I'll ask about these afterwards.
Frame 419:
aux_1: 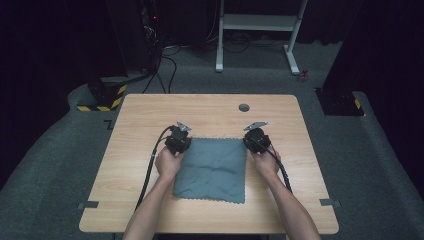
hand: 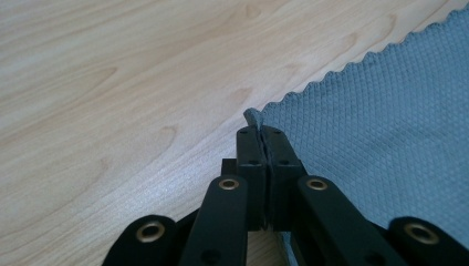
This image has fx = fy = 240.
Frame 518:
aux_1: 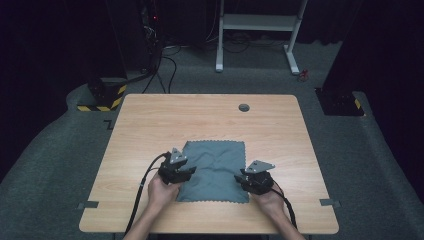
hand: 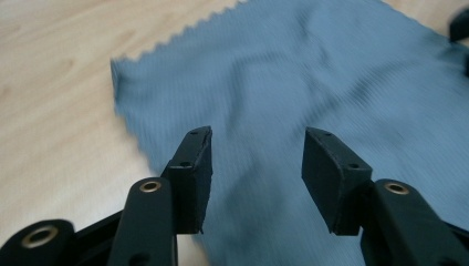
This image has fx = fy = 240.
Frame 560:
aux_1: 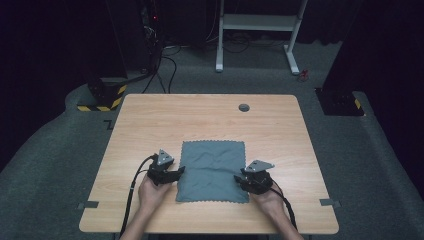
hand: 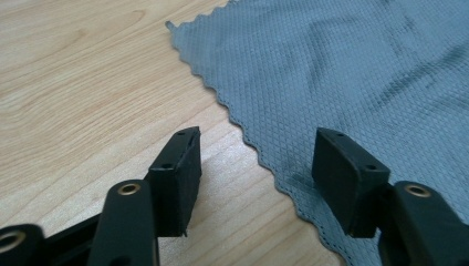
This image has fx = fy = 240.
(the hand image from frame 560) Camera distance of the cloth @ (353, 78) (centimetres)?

13.9 centimetres

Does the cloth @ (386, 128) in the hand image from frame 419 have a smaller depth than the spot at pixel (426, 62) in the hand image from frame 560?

yes

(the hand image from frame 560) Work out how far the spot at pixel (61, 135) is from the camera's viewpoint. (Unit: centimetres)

11.8 centimetres

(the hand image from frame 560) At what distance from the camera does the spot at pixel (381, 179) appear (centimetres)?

6.6 centimetres

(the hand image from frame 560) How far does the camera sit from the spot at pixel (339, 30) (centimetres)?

16.2 centimetres

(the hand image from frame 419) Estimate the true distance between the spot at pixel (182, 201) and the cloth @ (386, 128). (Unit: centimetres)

10.6 centimetres

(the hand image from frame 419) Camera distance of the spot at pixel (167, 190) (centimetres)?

12.6 centimetres

